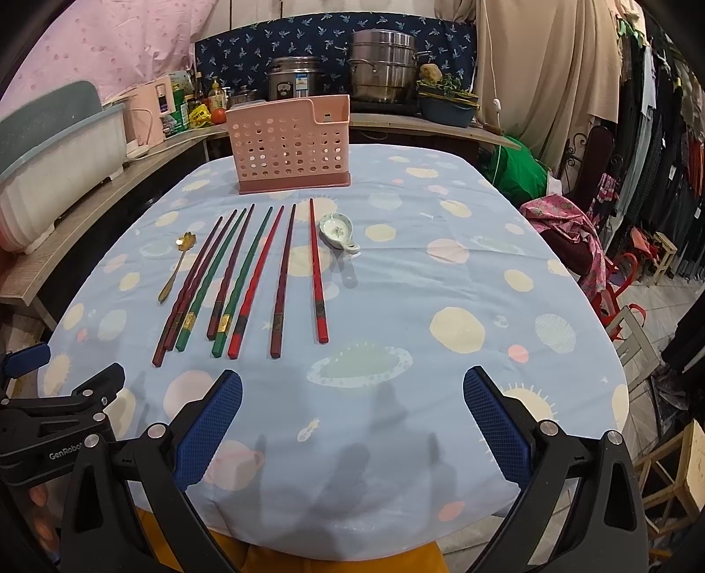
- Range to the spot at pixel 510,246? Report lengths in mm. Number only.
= 300
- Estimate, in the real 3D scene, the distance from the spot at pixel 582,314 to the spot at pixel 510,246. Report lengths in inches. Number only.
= 5.0
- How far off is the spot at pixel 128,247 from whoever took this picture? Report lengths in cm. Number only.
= 31.3
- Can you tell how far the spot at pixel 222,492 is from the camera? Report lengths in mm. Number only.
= 122
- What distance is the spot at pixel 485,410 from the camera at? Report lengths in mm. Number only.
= 90
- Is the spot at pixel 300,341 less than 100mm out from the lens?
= no
